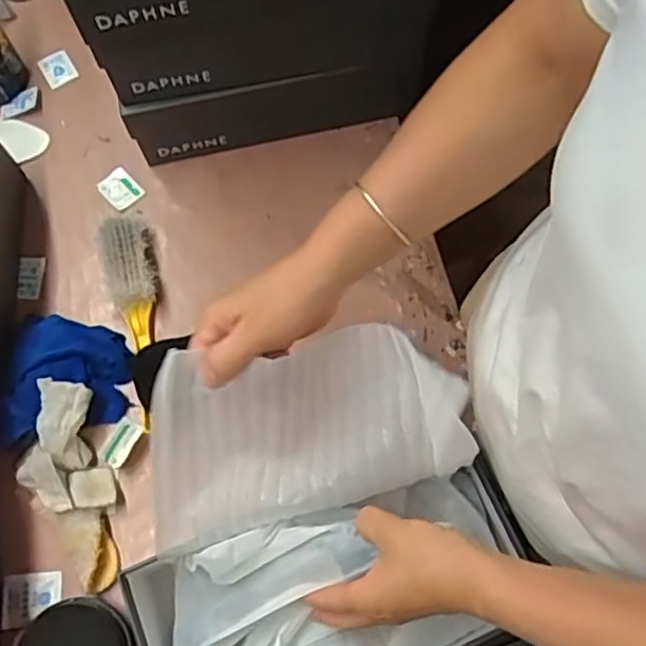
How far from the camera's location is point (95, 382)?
655 mm

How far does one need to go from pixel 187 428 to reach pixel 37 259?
1.088 feet

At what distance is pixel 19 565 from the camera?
0.619 metres

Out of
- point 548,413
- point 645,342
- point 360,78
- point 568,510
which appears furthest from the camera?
point 360,78

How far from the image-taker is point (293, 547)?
505mm

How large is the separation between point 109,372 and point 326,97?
352mm

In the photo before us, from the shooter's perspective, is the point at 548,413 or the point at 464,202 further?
the point at 464,202

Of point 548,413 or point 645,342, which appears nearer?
point 645,342

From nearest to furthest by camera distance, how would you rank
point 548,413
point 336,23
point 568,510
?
1. point 548,413
2. point 568,510
3. point 336,23

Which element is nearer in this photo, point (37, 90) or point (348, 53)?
point (348, 53)

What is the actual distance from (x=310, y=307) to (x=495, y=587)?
0.694ft

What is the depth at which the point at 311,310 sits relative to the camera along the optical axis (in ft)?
1.517

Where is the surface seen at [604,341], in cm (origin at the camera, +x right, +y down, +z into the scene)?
(13.0, 0.9, 31.9)

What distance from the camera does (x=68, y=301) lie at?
2.314 feet

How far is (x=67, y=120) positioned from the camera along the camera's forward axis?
2.554 ft

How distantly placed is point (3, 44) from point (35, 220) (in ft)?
0.611

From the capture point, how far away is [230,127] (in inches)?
28.66

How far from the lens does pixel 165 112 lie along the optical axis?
2.252 feet

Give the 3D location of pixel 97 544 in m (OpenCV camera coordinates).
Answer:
(-0.197, 0.194, 0.603)

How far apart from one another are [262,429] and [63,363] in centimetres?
25.0

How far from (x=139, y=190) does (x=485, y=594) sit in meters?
0.540

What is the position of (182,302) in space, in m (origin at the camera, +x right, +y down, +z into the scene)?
(-0.144, -0.021, 0.712)

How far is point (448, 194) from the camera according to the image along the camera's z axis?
0.466m
